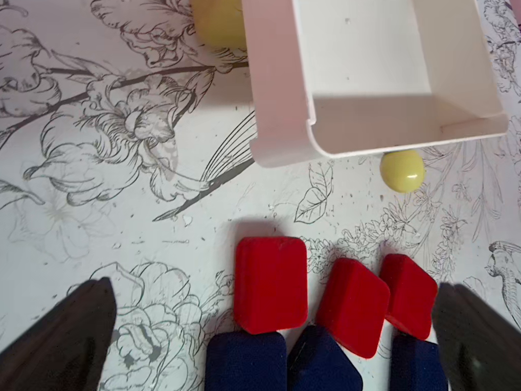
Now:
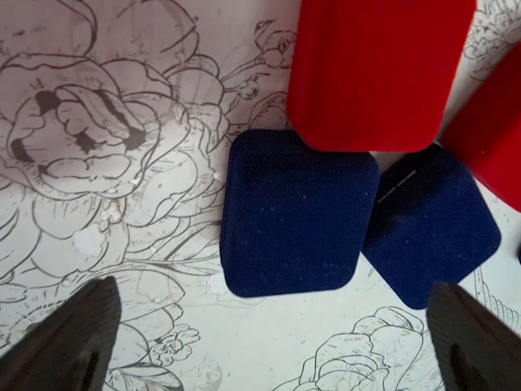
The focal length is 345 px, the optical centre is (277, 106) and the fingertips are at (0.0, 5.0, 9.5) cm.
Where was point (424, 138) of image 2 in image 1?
[301, 320]
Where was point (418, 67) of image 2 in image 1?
[289, 281]
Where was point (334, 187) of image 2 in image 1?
[264, 357]
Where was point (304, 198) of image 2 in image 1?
[249, 368]
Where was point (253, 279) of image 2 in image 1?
out of view
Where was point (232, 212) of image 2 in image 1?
out of view
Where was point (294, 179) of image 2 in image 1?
[242, 359]
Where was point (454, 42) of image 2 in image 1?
[302, 268]
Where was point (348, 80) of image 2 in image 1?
[261, 293]
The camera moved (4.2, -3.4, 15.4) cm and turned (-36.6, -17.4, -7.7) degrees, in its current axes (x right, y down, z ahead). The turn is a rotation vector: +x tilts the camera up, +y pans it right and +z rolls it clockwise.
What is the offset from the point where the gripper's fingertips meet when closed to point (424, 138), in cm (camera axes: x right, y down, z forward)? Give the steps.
Match in image 1: (301, 320)
Lens distortion: small, but non-square pixels can throw off triangulation
Depth ~ 12.1 cm
Right of the camera = (x - centre x) * depth / focal length = (424 - 277) * 12.1 / 345 = 5.2 cm
Down from the camera = (y - centre y) * depth / focal length = (138 - 106) * 12.1 / 345 = 1.1 cm
From the fingertips = (right, down, depth) - fingertips = (5.2, 1.1, 12.1) - (0.0, 5.0, 9.5) = (5.2, -3.9, 2.6) cm
Would the fingertips close on that exact spot? no
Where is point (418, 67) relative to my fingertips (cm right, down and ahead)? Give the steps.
Match in image 1: (289, 281)
Lens distortion: small, but non-square pixels can throw off triangulation
Depth ~ 11.0 cm
Right of the camera = (x - centre x) * depth / focal length = (418 - 277) * 11.0 / 345 = 4.5 cm
Down from the camera = (y - centre y) * depth / focal length = (67 - 106) * 11.0 / 345 = -1.2 cm
From the fingertips = (right, down, depth) - fingertips = (4.5, -1.2, 11.0) - (0.0, 5.0, 9.5) = (4.5, -6.2, 1.5) cm
Would the fingertips close on that exact spot? no
